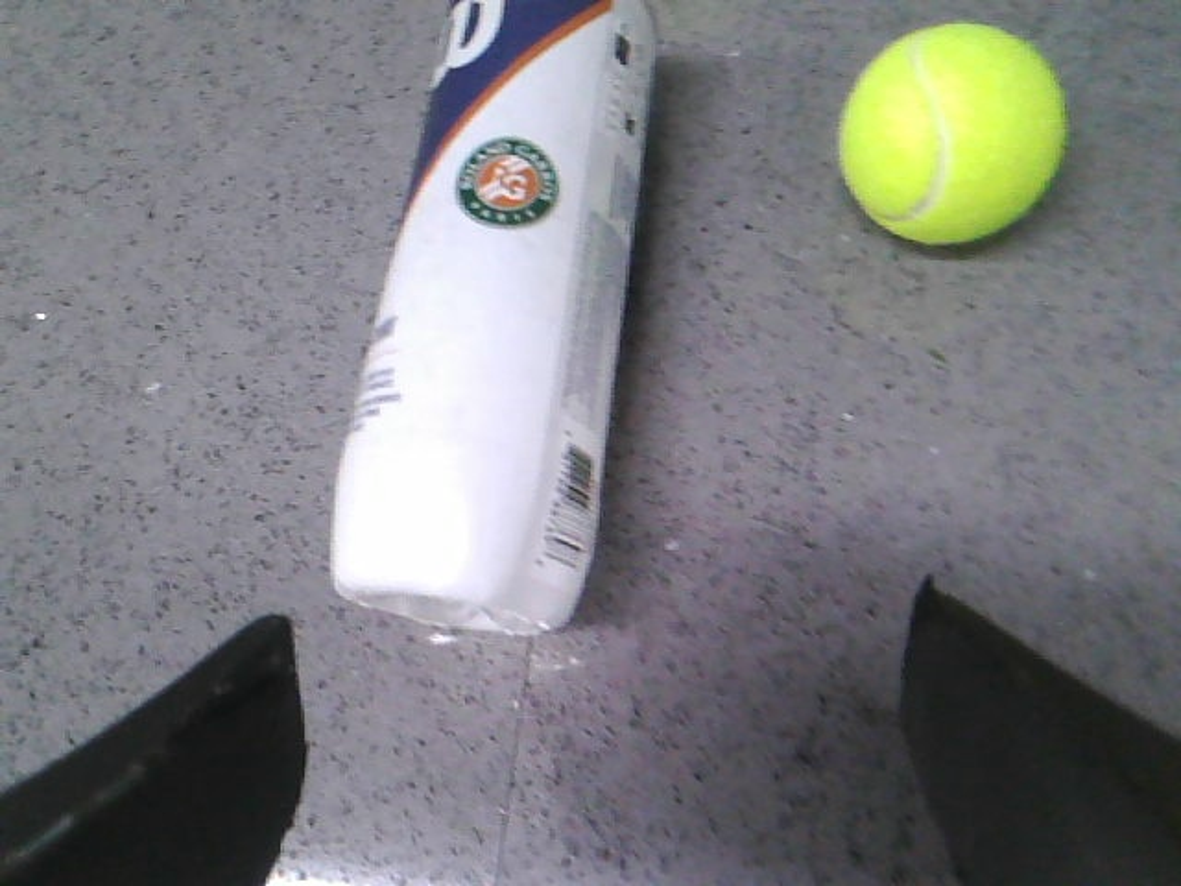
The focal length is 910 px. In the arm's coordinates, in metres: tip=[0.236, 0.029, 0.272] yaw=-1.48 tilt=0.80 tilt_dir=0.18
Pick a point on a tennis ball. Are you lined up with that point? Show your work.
Tennis ball: at (953, 120)
Where the gripper would land, going straight down: (659, 771)
Offset right in the picture ≈ 0.095 m
Offset up in the picture ≈ 0.168 m
Picture right, in the arm's axes = (cos(yaw), sin(yaw)) = (cos(-1.48), sin(-1.48)) = (0.091, -0.996)
Picture up, in the arm's axes = (-sin(yaw), cos(yaw)) = (0.996, 0.091)
Move = offset right * picture right + offset up * picture up = 0.095 * (0.091, -0.996) + 0.168 * (0.996, 0.091) = (0.176, -0.079) m
New position = tip + move = (0.236, 0.029) + (0.176, -0.079) = (0.412, -0.050) m
Distance to move = sqrt(0.176^2 + (-0.079)^2) = 0.193 m
Lined up (within 0.02 m)? 0.193 >= 0.02, so no
